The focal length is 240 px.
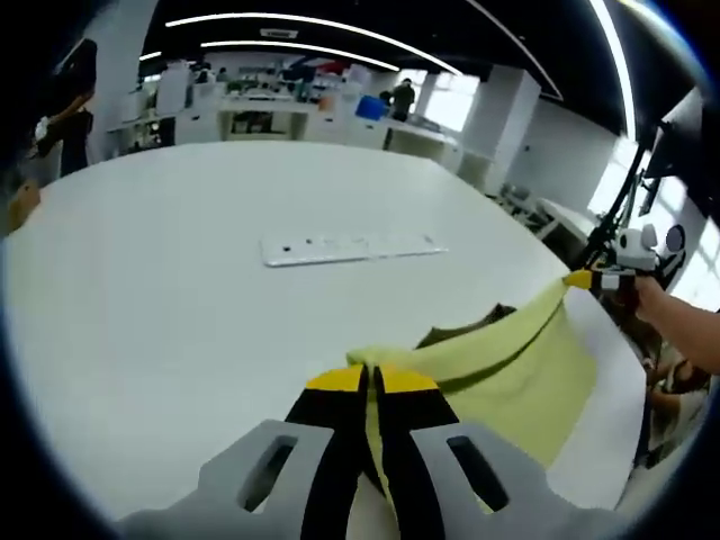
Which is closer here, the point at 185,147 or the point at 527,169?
the point at 185,147

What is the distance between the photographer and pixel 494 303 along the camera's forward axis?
0.31 meters

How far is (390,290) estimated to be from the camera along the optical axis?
27.7 cm

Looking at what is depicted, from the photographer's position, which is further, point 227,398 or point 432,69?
point 432,69

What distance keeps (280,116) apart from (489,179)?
150.22 inches

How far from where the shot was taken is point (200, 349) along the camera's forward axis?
157 millimetres

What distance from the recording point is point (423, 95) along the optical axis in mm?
4543

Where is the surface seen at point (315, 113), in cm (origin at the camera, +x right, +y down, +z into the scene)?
(-47.2, -130.1, 171.0)

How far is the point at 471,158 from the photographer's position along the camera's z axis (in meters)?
3.36

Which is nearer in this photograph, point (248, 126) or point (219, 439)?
point (219, 439)

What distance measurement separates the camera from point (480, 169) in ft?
10.72

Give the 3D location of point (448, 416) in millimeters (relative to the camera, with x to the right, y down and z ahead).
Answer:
(27, 52, 67)

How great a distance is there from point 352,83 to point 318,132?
0.57 meters

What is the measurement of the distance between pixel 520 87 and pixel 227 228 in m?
4.33

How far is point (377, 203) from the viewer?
455 mm

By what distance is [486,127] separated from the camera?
318.9 centimetres

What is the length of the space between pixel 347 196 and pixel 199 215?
0.27m

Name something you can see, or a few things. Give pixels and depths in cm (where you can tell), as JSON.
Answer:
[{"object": "wide white round bench", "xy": [203, 259], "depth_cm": 23.2}, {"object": "white sheet", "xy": [613, 405]}, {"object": "long flat white strip", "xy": [352, 246], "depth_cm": 32.2}, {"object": "pale yellow cloth garment", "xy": [512, 360], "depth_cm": 21.9}]
